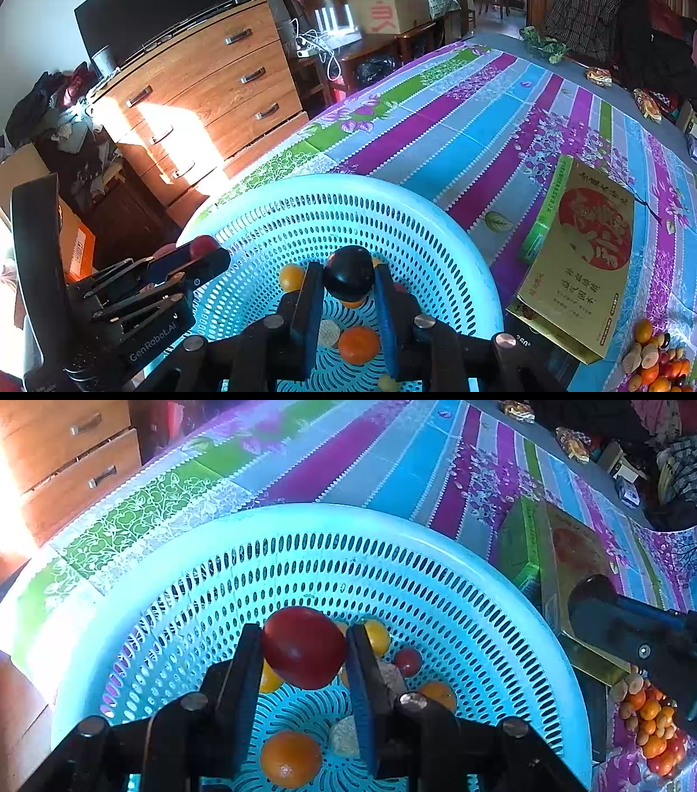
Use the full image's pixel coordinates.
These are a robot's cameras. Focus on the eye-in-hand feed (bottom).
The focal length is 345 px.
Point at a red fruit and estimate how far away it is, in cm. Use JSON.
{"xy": [302, 646], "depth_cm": 10.6}
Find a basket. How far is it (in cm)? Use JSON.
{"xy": [416, 540], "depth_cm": 28.0}
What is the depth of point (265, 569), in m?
0.274
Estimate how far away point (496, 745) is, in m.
0.061
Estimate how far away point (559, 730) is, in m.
0.180
